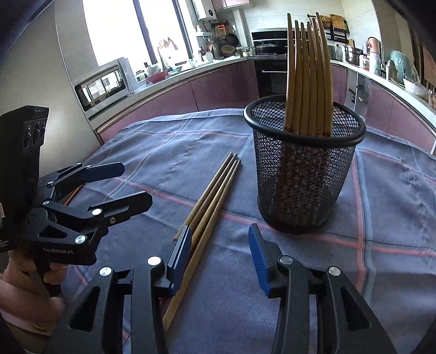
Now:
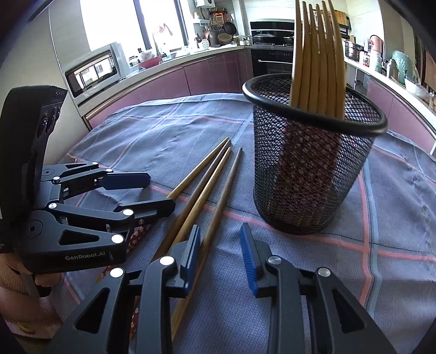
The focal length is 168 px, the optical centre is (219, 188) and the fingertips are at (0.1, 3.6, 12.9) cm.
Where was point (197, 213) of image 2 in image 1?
[208, 219]
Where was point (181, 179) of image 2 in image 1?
[194, 189]
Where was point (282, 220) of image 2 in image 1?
[281, 221]
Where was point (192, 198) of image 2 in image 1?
[204, 205]
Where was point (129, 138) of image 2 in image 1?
[142, 152]
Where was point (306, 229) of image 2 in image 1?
[303, 229]
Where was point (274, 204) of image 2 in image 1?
[274, 208]
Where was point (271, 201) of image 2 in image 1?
[272, 206]
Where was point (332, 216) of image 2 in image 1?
[326, 217]
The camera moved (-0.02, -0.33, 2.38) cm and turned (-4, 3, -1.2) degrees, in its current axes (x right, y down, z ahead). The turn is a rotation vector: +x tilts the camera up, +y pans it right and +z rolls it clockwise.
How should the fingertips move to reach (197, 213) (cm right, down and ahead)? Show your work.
Same point in image 1: (208, 219)
Lens distortion: small
Corrected for the turn = (208, 219) rotated by (4, -3, 1.2) degrees = (199, 207)
Disparity in y = 207 − 213 = -6 px, too small to triangulate
Estimated depth ≈ 14.4 cm
Right of the camera = (x − centre x) × depth ÷ focal length = (197 − 219) × 14.4 ÷ 168 = -1.9 cm
Down from the camera = (y − centre y) × depth ÷ focal length = (213 − 188) × 14.4 ÷ 168 = 2.1 cm
From the fingertips = (right, down, depth) − fingertips = (-1.9, 2.1, 14.4) − (0.1, 3.6, 12.9) = (-2.0, -1.5, 1.5) cm
If I closed now, would that point be between the fingertips? no
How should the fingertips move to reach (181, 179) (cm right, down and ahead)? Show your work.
Same point in image 1: (194, 189)
Lens distortion: small
Corrected for the turn = (194, 189) rotated by (4, -3, 1.2) degrees = (185, 177)
Disparity in x = 185 − 181 = 4 px, too small to triangulate
Estimated depth ≈ 17.6 cm
Right of the camera = (x − centre x) × depth ÷ focal length = (181 − 219) × 17.6 ÷ 168 = -4.0 cm
Down from the camera = (y − centre y) × depth ÷ focal length = (179 − 188) × 17.6 ÷ 168 = -0.9 cm
From the fingertips = (right, down, depth) − fingertips = (-4.0, -0.9, 17.6) − (0.1, 3.6, 12.9) = (-4.1, -4.5, 4.7) cm
If I closed now, would that point be between the fingertips? no
